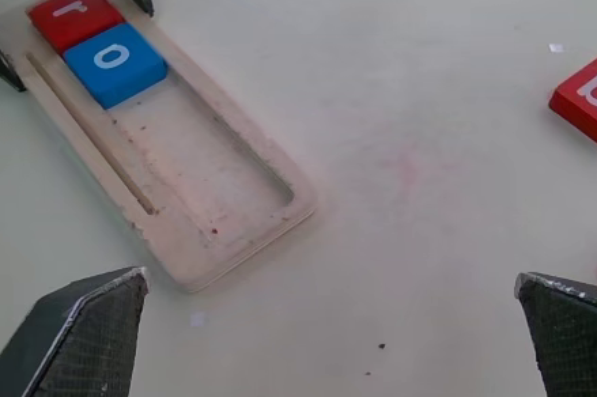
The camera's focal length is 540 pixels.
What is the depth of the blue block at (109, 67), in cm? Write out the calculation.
True size: about 3.3 cm
Edge pixels: (83, 82), (150, 45)
Size in the image = sqrt((150 - 83)^2 + (82 - 45)^2) = 77 px
Distance from the camera = focal length * true size / size in the image = 540 * 3.3 / 77 = 23.1 cm
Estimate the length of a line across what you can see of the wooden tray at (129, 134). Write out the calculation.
True size: about 6.3 cm
Edge pixels: (88, 167), (207, 76)
Size in the image = sqrt((207 - 88)^2 + (167 - 76)^2) = 150 px
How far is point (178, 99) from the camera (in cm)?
22.1
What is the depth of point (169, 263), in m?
0.185
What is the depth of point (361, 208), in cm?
19.3
